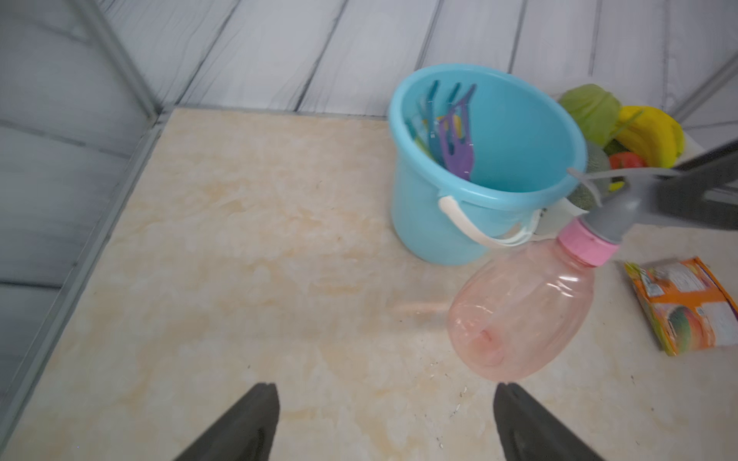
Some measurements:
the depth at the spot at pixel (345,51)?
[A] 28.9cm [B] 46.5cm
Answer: [B] 46.5cm
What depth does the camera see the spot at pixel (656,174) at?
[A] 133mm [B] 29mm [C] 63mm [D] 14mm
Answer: [A] 133mm
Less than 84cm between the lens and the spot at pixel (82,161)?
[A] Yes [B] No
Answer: [A] Yes
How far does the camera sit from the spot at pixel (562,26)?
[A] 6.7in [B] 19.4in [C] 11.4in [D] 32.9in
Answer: [B] 19.4in
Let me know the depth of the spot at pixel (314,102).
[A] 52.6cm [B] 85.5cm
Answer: [A] 52.6cm
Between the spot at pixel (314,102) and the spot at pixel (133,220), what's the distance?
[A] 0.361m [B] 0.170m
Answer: [A] 0.361m
